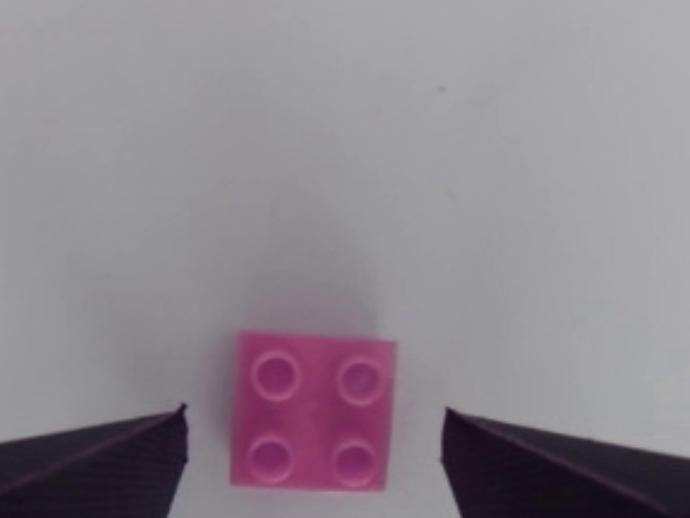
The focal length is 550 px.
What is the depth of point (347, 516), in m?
0.12
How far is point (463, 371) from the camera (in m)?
0.13
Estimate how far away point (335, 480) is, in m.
0.10
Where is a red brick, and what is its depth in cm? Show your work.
Position in the image: (315, 412)
Edge pixels: (234, 408), (391, 416)
Apparent size = √((391 − 234)² + (416 − 408)²) = 157 px
Actual size ≈ 3.0 cm
Depth = focal length × actual size / apparent size = 550 × 3.0 / 157 = 10.5 cm
